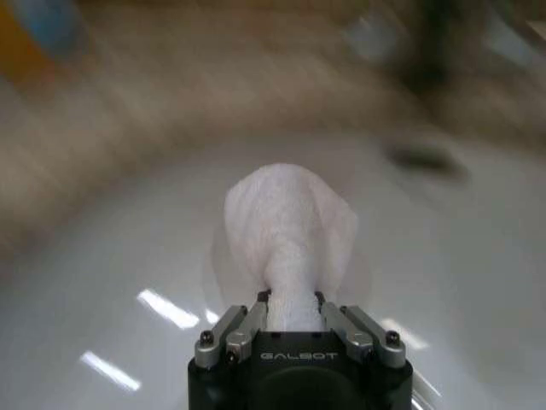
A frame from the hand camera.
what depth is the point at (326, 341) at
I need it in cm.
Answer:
Around 13.3 centimeters.
